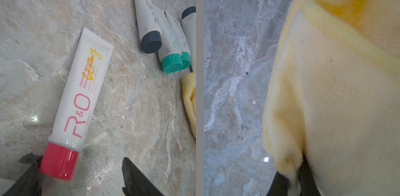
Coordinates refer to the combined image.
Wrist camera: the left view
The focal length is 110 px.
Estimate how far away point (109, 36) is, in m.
0.17
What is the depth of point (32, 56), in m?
0.12
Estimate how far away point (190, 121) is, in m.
0.20
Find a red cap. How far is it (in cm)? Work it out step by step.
Position in the image: (59, 161)
Opposite edges: (42, 156), (75, 167)
Size in pixels = sqrt((75 - 42)^2 + (167 - 156)^2) = 35 px
Real size ≈ 2.7 cm
Depth = focal length * real size / size in pixels = 110 * 2.7 / 35 = 8.5 cm
